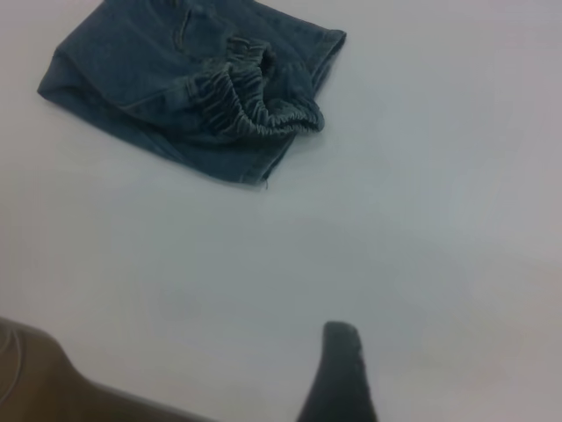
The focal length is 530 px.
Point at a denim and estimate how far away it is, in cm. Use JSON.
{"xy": [207, 83], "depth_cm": 48.4}
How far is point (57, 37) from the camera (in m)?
0.63
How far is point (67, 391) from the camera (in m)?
0.41
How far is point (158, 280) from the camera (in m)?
0.46
